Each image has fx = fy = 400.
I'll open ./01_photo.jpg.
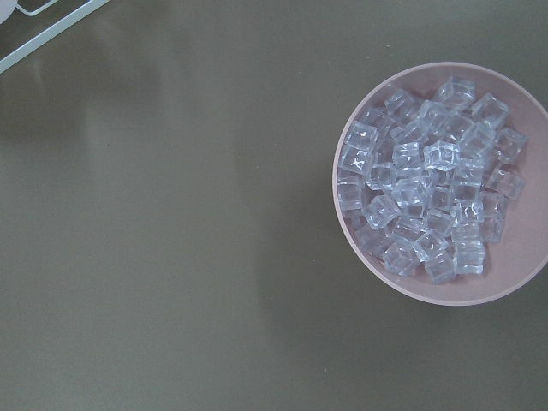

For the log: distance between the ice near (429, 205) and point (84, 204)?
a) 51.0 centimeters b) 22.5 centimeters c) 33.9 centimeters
c) 33.9 centimeters

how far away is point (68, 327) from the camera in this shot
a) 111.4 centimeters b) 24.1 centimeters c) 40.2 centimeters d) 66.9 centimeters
c) 40.2 centimeters

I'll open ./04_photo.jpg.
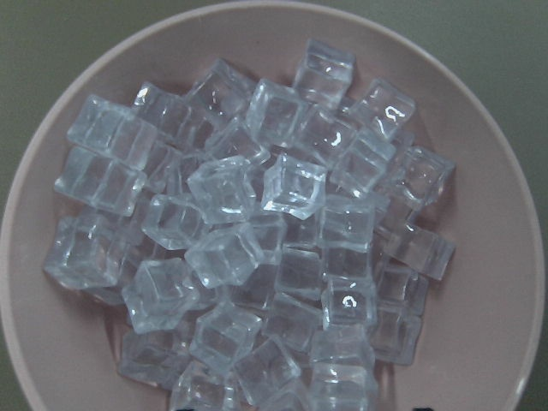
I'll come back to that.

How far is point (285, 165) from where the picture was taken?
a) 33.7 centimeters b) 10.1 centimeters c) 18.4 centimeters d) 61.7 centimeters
c) 18.4 centimeters

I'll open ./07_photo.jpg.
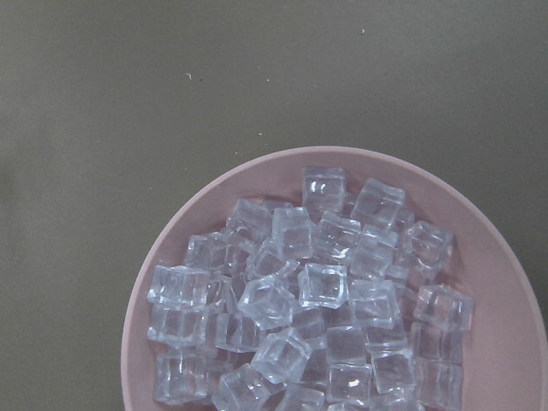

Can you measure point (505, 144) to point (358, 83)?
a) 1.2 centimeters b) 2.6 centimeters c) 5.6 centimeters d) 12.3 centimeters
d) 12.3 centimeters

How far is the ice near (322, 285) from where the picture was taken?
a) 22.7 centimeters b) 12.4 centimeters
a) 22.7 centimeters

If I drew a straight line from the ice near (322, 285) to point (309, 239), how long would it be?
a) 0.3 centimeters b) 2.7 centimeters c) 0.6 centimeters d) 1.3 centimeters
b) 2.7 centimeters

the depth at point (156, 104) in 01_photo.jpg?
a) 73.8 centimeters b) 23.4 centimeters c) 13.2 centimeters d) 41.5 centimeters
d) 41.5 centimeters

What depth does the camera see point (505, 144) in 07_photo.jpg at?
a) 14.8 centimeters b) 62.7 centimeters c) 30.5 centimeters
c) 30.5 centimeters

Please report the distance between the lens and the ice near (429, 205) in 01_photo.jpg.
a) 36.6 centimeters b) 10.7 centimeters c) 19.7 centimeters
a) 36.6 centimeters

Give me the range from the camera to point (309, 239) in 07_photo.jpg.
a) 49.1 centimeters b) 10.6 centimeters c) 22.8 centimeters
c) 22.8 centimeters

